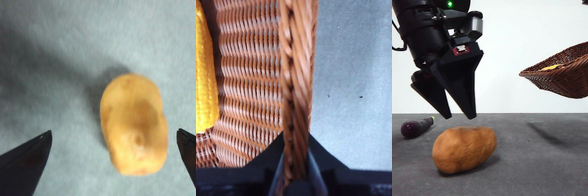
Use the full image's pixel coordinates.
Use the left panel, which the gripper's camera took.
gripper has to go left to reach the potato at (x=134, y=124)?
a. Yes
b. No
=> b
